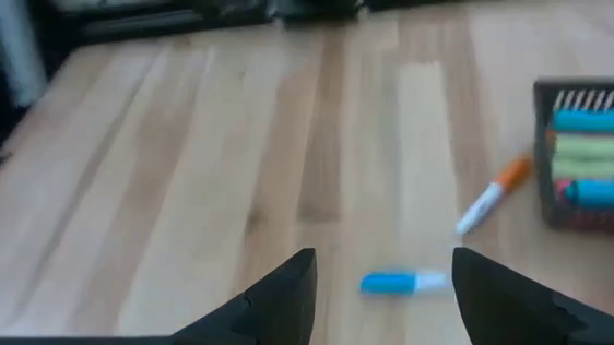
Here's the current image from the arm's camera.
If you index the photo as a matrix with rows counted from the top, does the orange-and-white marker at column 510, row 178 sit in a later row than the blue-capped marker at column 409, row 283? No
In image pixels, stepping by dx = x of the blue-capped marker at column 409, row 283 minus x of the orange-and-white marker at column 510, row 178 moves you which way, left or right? Left
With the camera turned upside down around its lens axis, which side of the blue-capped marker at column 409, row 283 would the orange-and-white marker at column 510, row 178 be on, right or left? Left
